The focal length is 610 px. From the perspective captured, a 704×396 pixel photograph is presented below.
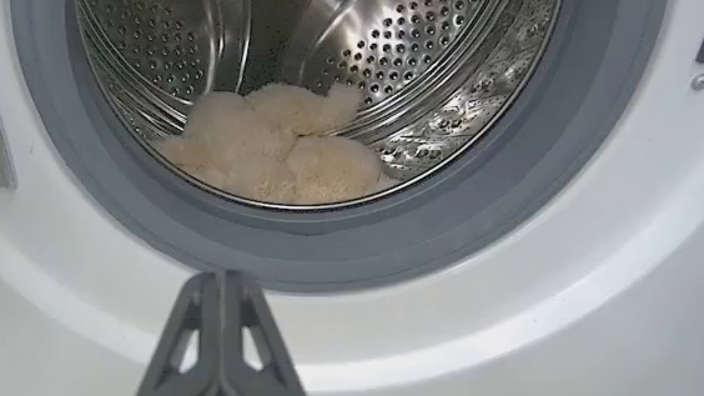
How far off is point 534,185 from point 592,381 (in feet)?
0.574

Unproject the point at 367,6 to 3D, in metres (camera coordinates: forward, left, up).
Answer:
(0.711, -0.011, 0.210)

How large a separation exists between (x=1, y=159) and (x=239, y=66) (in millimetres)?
404

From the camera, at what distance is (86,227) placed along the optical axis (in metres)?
0.369

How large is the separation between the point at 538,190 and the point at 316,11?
1.302 ft

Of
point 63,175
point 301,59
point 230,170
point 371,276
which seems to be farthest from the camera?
point 301,59

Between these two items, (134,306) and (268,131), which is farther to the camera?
(268,131)

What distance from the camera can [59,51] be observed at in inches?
12.17

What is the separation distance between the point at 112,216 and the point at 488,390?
300 millimetres

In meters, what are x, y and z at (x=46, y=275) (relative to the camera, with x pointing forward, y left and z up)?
(0.378, 0.206, -0.051)

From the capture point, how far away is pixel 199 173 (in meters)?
0.500

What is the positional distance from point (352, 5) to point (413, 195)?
324 millimetres

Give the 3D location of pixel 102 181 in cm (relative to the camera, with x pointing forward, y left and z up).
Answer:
(35.3, 15.2, 1.0)

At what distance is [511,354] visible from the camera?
447mm

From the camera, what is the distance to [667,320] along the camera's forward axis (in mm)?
449

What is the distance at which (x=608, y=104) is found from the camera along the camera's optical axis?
1.232 ft

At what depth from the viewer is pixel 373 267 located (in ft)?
1.362

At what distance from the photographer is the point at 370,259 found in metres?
0.413

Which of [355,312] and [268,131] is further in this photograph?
[268,131]

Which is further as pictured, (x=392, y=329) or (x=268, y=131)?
(x=268, y=131)

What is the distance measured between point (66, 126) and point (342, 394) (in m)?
0.271

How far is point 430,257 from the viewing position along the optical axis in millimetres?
415

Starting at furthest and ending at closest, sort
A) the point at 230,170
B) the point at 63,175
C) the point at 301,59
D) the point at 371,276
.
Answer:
the point at 301,59 → the point at 230,170 → the point at 371,276 → the point at 63,175
